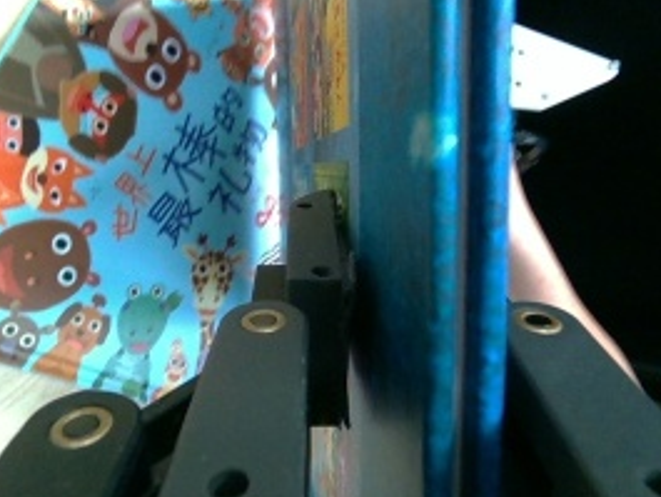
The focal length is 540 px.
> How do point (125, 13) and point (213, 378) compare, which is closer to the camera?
Point (213, 378)
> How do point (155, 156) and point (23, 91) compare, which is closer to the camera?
Point (23, 91)
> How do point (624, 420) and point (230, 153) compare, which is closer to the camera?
Point (624, 420)
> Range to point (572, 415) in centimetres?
5.9 centimetres
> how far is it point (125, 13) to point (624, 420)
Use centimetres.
27.9 centimetres
